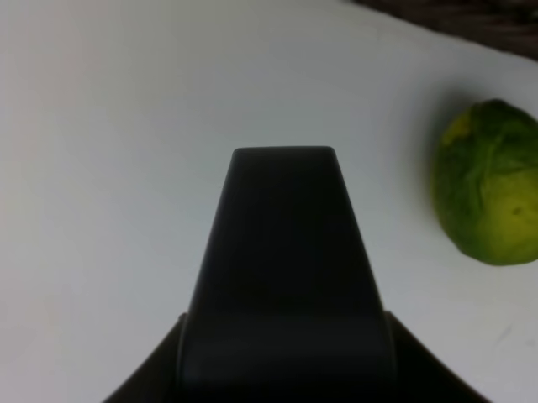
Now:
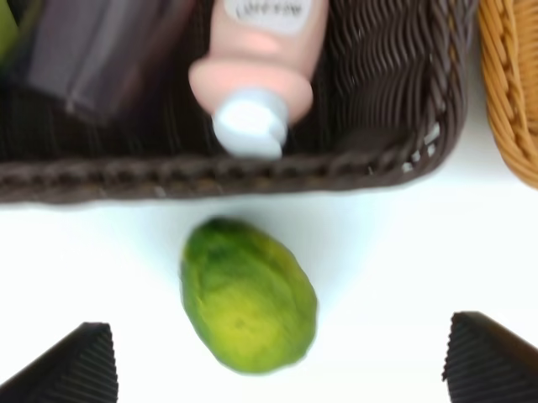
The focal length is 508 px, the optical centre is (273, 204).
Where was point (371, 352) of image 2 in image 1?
out of view
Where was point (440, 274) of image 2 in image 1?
out of view
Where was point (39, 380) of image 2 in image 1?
on the gripper
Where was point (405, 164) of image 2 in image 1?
out of view
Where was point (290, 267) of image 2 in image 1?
out of view
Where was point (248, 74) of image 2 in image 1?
out of view
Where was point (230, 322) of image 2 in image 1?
[509, 207]
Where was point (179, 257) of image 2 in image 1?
[416, 134]
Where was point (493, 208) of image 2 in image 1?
out of view
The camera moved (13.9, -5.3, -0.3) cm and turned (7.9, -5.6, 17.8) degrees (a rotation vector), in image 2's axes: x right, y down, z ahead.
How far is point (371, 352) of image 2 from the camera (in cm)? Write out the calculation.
Match in image 1: out of view, so can't triangulate
Depth: about 26.9 cm
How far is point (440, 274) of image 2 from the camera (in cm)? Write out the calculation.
Match in image 1: out of view, so can't triangulate
Depth: about 27.2 cm
